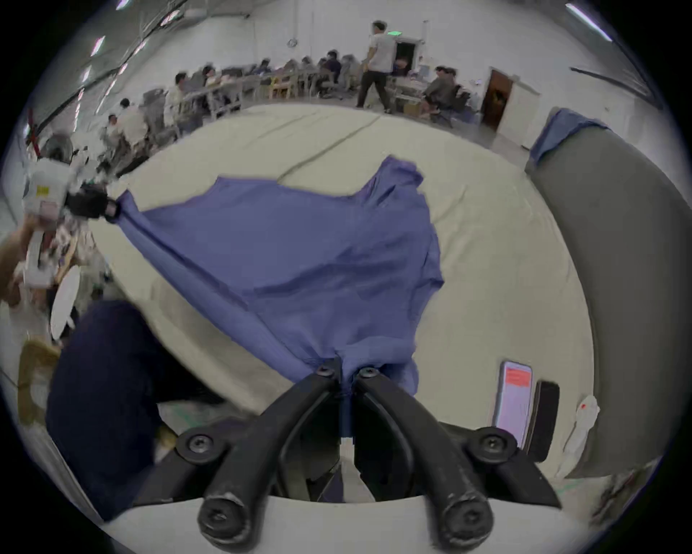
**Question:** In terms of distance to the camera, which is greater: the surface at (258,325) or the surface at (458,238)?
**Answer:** The surface at (458,238) is further away.

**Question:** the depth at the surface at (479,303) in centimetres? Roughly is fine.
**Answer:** Around 31 centimeters.

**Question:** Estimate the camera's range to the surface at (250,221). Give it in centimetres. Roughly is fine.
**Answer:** That's 34 centimeters.

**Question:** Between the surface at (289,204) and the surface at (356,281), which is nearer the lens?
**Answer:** The nearer one is the surface at (356,281).

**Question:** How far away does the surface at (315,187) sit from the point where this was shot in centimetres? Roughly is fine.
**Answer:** Roughly 45 centimeters from the viewpoint.

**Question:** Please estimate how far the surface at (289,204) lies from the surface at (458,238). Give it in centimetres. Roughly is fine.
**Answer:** Roughly 36 centimeters in a straight line.

